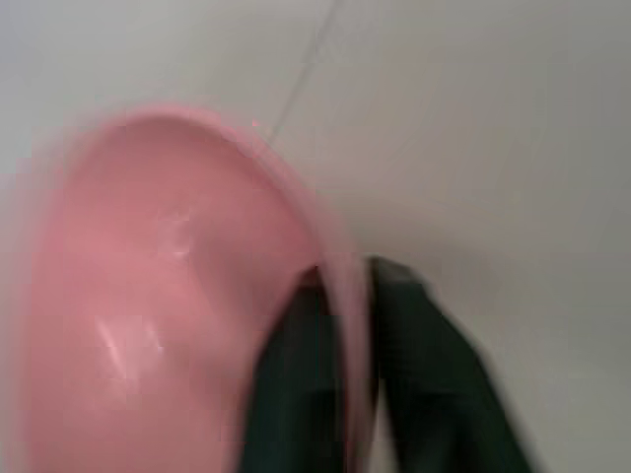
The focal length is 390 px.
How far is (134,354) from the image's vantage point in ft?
0.486

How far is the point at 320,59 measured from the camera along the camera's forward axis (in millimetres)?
172

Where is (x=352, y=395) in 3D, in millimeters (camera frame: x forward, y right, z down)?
(72, 7, 29)

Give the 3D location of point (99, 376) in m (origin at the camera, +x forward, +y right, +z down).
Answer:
(0.146, -0.082, 0.053)

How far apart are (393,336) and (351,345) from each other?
0.044 feet

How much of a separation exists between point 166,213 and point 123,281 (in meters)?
0.034

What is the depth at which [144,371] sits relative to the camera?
0.483ft

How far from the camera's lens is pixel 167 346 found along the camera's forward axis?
0.148 metres

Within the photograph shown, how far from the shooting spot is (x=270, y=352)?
6.4 cm

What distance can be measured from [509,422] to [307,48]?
166 millimetres

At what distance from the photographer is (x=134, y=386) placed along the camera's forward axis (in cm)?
14.6

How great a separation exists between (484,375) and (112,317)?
0.443 ft

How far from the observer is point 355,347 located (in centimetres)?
7.8

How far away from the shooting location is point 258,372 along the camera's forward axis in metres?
0.063

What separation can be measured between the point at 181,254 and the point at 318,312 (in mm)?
89

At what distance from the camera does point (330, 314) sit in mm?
68

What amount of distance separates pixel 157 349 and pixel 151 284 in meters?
0.025

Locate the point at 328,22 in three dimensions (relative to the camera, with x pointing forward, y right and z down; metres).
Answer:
(0.171, 0.006, -0.096)
